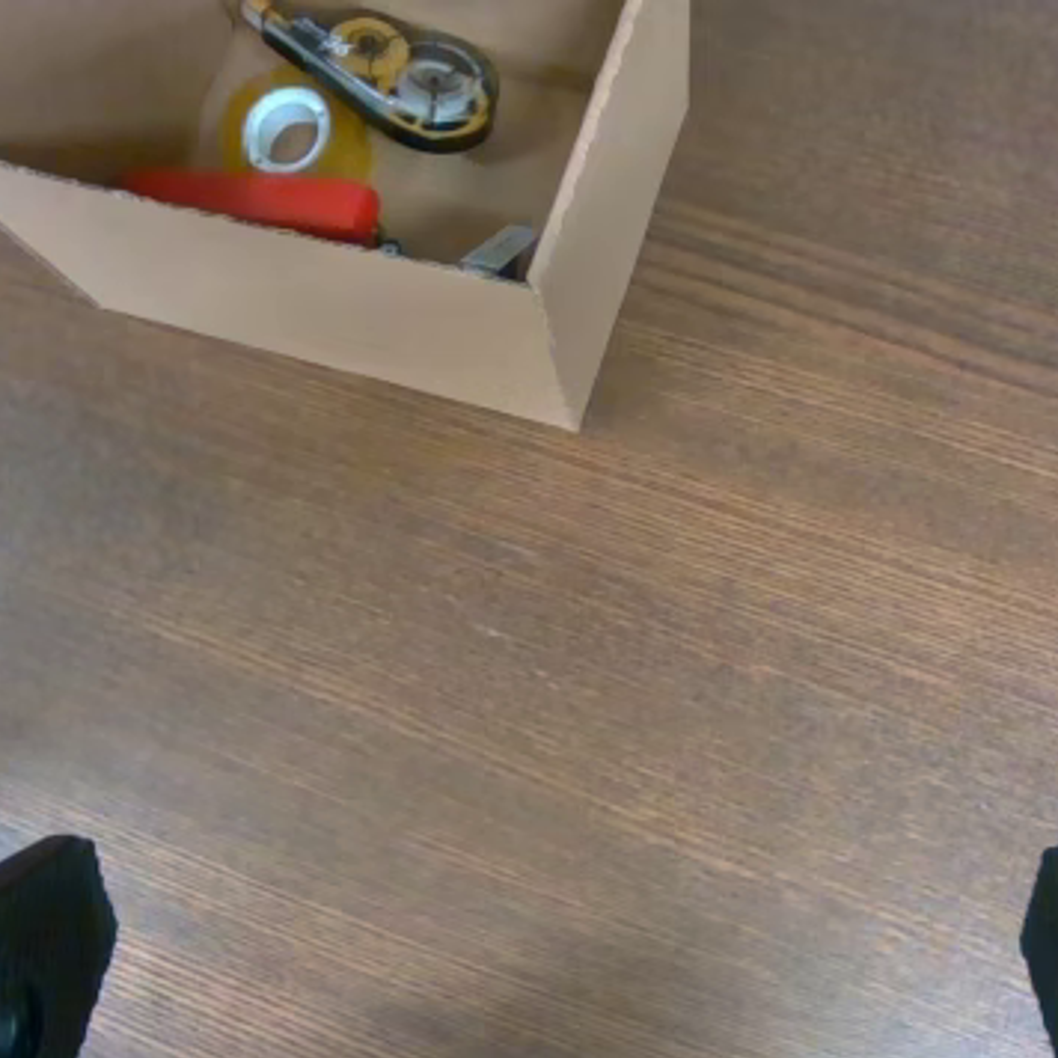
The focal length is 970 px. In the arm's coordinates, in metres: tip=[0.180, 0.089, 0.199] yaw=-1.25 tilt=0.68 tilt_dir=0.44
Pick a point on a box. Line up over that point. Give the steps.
Box: pixel (75, 90)
Spot straight below the gripper: (641, 813)
Gap right in the picture: about -0.186 m
Gap up in the picture: about 0.231 m
Picture right, in the arm's axes = (cos(yaw), sin(yaw)) = (cos(-1.25), sin(-1.25)) = (0.315, -0.949)
Picture up, in the arm's axes = (-sin(yaw), cos(yaw)) = (0.949, 0.315)
Move = gap right * picture right + gap up * picture up = -0.186 * (0.315, -0.949) + 0.231 * (0.949, 0.315) = (0.161, 0.249) m
Target = tip + move = (0.180, 0.089) + (0.161, 0.249) = (0.341, 0.338) m
Length of the move = sqrt(0.161^2 + 0.249^2) = 0.297 m
Lined up to begin with (within 0.02 m)? 0.297 >= 0.02, so no
